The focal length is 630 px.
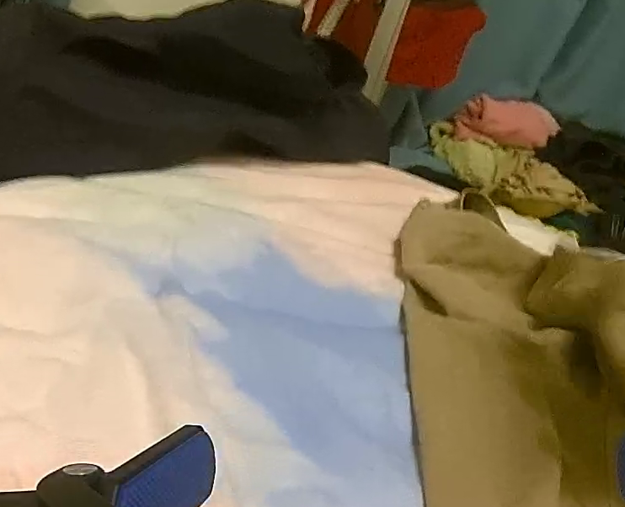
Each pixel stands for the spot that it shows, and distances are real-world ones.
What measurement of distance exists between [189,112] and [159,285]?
0.180 m

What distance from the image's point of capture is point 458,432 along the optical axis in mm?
303

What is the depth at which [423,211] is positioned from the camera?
504mm

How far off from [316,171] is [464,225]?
147 millimetres

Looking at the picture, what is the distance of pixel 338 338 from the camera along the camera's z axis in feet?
1.221

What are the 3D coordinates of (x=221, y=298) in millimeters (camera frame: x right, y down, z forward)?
(-55, 26, 373)

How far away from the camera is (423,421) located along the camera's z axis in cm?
30.7

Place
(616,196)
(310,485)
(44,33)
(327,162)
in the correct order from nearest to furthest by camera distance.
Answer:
1. (310,485)
2. (44,33)
3. (327,162)
4. (616,196)

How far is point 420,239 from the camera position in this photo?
47.7 cm

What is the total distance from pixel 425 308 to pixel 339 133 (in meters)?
0.243

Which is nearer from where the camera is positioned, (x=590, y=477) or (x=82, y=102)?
(x=590, y=477)

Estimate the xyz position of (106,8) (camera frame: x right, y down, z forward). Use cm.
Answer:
(-58.7, -67.0, 159.4)

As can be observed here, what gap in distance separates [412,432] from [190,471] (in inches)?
8.25

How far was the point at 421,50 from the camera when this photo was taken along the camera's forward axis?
120.7 cm

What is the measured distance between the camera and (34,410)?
0.252 metres

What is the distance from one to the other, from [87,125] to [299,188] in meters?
0.185

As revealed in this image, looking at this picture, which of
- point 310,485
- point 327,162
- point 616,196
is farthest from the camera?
point 616,196

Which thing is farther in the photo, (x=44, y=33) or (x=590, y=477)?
(x=44, y=33)

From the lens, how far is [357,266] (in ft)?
1.506

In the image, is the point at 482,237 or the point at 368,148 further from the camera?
the point at 368,148

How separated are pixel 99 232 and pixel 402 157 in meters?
1.075

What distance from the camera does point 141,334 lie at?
0.321 m

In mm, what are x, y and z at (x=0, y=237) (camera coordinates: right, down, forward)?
(-190, -12, 349)
